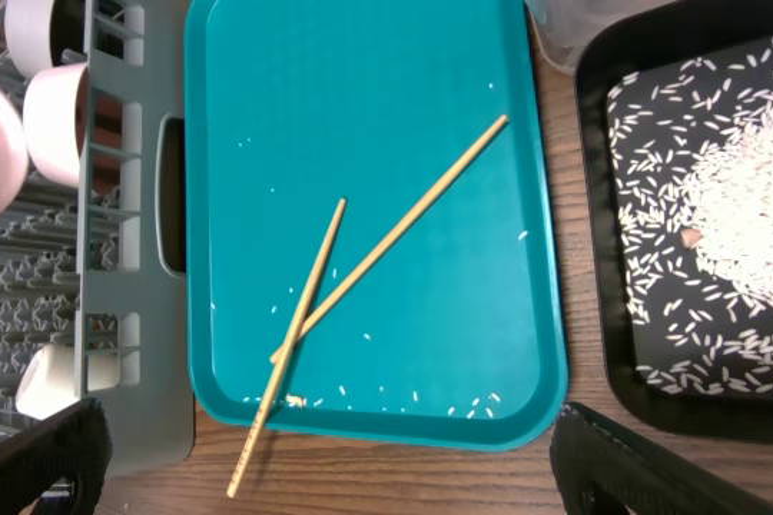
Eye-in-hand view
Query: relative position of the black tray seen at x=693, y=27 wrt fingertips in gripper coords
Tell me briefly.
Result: 16.6 centimetres right, 7.8 centimetres up and 16.5 centimetres forward from the fingertips.
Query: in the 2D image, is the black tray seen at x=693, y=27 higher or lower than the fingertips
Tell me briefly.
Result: The black tray seen at x=693, y=27 is higher in the 2D image.
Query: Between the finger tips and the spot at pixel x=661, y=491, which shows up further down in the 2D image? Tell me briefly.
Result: The spot at pixel x=661, y=491 is further down in the 2D image.
